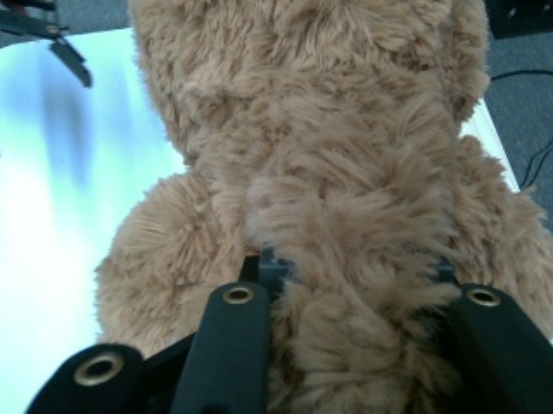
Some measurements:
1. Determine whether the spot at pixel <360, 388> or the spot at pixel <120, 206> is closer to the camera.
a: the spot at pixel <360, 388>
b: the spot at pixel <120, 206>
a
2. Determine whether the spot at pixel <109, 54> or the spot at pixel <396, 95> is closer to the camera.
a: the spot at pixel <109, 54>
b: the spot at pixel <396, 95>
b
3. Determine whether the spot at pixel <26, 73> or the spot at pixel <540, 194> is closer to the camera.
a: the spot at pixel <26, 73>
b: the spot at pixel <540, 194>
a
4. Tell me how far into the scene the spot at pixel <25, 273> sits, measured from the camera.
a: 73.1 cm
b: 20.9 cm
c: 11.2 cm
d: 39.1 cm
d
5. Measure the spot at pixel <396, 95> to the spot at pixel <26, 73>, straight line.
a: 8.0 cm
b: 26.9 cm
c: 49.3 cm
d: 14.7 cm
c
